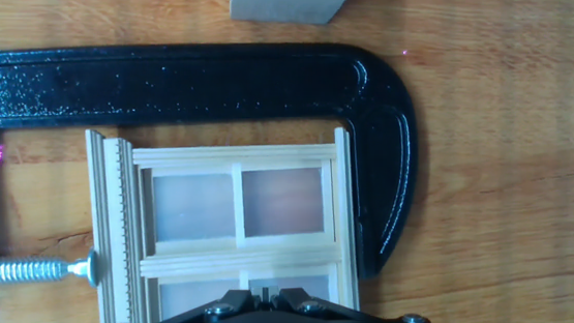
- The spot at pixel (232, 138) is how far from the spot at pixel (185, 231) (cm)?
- around 6.3 cm
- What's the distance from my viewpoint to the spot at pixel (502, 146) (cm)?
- around 31.0 cm
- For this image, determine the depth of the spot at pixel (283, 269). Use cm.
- around 28.0 cm
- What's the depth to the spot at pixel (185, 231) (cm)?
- around 28.0 cm
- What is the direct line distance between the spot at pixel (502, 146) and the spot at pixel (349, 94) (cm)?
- around 11.1 cm
